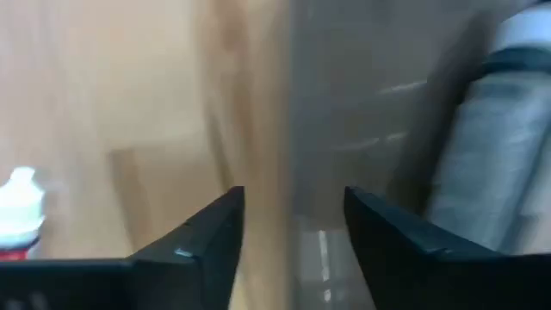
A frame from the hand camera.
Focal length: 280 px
Operator: Advance the TCP 0.013 metres along its approach direction: would it remain short of the white cap at pixel (x=525, y=30)?
Robot: Yes
Operator: Move the jaws to point at the white cap at pixel (x=525, y=30): how far each way in m? Leave out the unit. Count right and up as positive.
Robot: (0.088, 0.063)
Operator: Please report the distance between the lens and the bottle at pixel (x=21, y=194). (in m) Leave out the unit.
Robot: 0.102
Operator: In the wrist camera's image, what's the vertical gap between the bottle at pixel (x=21, y=194) and the gripper's pointing direction in m? Leave out the unit. Count up as positive.
Robot: 0.006
Operator: Is the bottle at pixel (x=21, y=194) to your left, gripper-wise?
Robot: Yes
